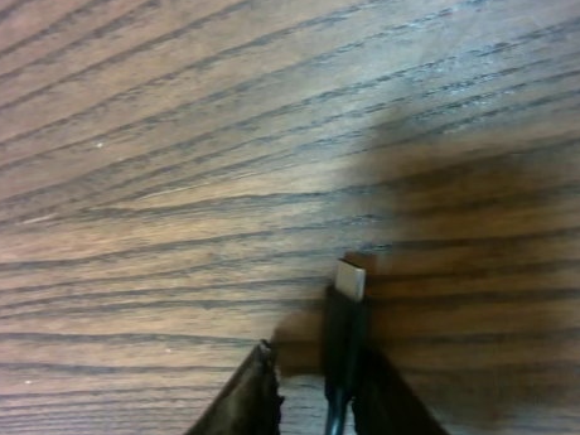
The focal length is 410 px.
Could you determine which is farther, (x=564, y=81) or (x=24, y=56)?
(x=24, y=56)

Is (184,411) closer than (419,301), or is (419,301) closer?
(419,301)

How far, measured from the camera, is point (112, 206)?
11.1cm

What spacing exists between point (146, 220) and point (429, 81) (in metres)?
0.076

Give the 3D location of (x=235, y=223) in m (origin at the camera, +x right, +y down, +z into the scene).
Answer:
(-0.013, 0.002, 0.101)

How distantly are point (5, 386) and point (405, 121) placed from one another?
0.141 metres

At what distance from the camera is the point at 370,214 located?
0.091 m

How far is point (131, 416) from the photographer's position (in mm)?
120

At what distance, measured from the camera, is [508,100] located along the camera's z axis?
0.078 metres

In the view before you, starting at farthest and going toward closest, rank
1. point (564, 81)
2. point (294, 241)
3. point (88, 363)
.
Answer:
point (88, 363), point (294, 241), point (564, 81)

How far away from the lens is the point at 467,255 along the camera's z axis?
8.5 centimetres

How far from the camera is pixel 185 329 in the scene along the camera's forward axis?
110 mm

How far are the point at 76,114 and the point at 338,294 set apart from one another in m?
0.081

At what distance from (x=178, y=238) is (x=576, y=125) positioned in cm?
9.3

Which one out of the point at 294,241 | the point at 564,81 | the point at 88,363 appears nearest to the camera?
the point at 564,81

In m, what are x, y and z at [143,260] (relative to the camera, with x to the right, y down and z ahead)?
(-0.038, 0.011, 0.111)

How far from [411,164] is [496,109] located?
20 millimetres

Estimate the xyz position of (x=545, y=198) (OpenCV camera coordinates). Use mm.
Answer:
(52, -4, 79)

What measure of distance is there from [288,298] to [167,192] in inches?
1.57

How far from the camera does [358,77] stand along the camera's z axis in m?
0.087

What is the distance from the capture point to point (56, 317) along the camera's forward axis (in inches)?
4.82

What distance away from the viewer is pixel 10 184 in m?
0.119
